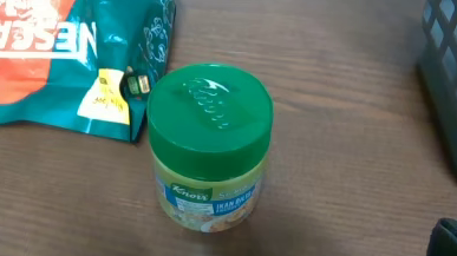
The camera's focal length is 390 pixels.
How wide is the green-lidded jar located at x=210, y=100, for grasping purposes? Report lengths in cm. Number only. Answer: 6.0
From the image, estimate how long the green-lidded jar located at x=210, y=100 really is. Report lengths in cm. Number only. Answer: 9.9
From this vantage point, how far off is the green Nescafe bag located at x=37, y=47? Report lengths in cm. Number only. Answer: 29.1
